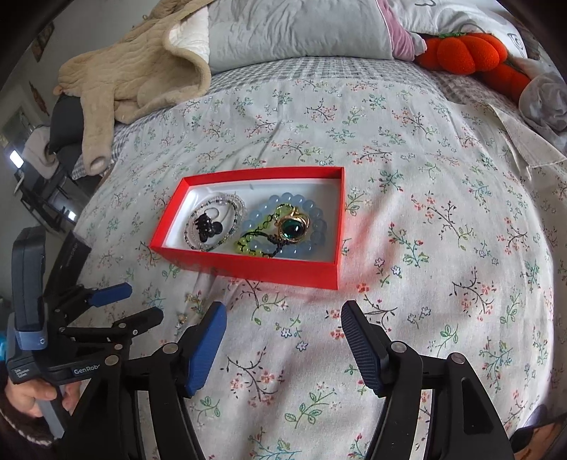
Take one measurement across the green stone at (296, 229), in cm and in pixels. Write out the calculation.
Real span ≈ 1.9 cm
Opposite edges: (280, 229), (306, 229)
Apparent span = 306 − 280 = 26 px
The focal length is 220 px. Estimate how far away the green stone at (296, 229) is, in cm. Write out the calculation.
Distance from the camera = focal length × real span / apparent span = 220 × 1.9 / 26 = 16.1 cm
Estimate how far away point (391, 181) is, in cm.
21.9
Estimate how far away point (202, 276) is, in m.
0.226
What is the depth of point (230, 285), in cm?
20.7
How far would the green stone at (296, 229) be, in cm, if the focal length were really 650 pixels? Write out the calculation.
Distance from the camera = focal length × real span / apparent span = 650 × 1.9 / 26 = 47.5 cm
